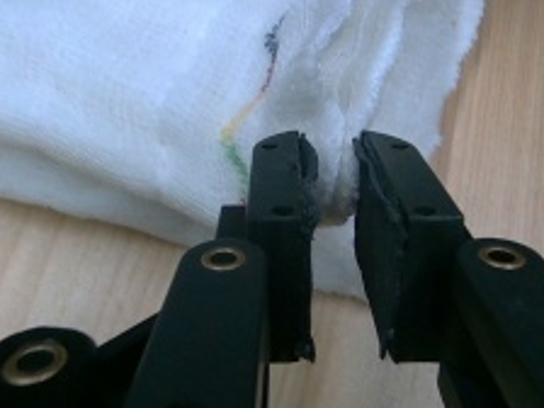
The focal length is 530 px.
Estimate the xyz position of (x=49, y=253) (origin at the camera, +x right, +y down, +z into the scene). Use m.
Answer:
(-0.058, 0.013, 0.141)

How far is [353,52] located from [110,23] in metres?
0.063

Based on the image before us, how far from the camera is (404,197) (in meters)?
0.081

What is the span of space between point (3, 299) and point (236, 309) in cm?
9.6

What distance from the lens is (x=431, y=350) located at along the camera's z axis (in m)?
0.084

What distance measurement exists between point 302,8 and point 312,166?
4.3 centimetres

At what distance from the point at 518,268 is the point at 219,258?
42mm

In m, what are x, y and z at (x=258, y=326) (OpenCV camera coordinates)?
(-0.001, 0.014, 0.063)

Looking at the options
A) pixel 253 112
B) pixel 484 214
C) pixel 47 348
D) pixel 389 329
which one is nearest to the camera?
pixel 47 348

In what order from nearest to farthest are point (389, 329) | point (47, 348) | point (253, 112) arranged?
point (47, 348) < point (389, 329) < point (253, 112)

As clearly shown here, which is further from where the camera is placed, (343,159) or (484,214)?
(484,214)

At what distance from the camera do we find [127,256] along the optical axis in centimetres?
14.0

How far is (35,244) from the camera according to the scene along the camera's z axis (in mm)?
142

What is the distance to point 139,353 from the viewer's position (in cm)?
7.0

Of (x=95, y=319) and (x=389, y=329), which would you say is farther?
(x=95, y=319)

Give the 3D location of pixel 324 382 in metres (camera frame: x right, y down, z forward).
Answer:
(0.013, 0.042, 0.125)

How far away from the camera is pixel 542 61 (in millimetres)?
165

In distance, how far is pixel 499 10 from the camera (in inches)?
6.90

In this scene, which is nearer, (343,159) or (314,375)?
(343,159)

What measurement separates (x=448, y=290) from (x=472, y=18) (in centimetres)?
11.5

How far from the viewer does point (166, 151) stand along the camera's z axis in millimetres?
122

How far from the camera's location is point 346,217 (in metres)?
0.099

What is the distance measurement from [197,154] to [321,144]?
3.4 cm
